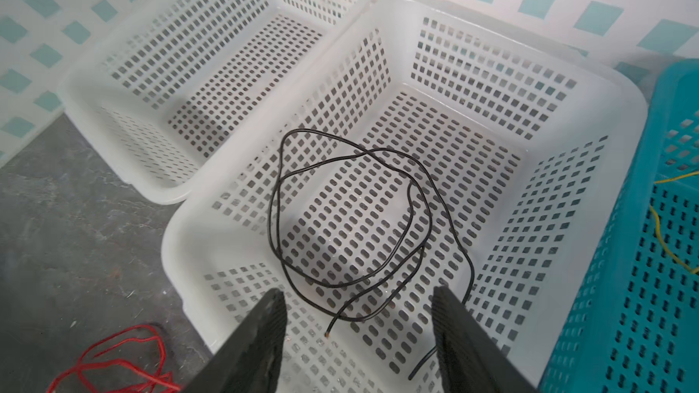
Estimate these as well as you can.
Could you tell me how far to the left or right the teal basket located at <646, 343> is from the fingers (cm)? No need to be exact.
The TCP must translate sideways to align with the teal basket located at <646, 343>, by 25 centimetres to the right.
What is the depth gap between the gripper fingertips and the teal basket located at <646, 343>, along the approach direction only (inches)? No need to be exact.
The gripper's remaining advance to be level with the teal basket located at <646, 343> is 3 inches.
